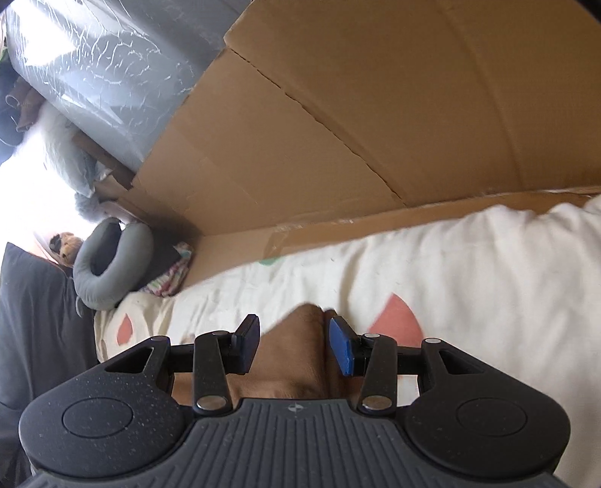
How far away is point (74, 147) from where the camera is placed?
1.631 feet

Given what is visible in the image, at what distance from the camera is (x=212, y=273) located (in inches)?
19.54

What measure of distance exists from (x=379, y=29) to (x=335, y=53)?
3.3 cm

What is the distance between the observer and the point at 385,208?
0.890 ft

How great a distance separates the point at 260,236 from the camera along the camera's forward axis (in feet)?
1.458

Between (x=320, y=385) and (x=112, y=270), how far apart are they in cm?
58.2

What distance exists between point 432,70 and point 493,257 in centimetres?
11.8

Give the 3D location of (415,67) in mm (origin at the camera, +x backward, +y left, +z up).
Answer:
(-125, -64, 99)

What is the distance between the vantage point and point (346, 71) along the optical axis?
5.79 inches

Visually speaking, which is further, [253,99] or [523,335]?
[253,99]

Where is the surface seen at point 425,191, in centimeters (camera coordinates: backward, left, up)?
(-22.2, -10.6, 4.5)

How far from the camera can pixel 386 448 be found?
1.60 inches

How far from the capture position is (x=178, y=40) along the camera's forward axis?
25.6 cm

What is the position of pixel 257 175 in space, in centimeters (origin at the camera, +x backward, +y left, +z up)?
(-32.8, 5.1, 8.2)

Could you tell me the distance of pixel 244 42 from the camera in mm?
144

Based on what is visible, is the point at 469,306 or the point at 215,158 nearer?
the point at 469,306

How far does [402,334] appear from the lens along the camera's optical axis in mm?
172

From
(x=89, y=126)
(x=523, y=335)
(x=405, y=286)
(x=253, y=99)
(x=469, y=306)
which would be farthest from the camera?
(x=89, y=126)

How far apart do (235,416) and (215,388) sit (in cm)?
1.3

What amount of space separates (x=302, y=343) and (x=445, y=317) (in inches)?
3.89

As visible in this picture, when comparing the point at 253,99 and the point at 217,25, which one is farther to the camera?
the point at 217,25

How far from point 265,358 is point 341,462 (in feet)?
0.574

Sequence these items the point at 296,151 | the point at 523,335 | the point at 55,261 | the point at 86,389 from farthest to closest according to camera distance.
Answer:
the point at 55,261, the point at 296,151, the point at 523,335, the point at 86,389
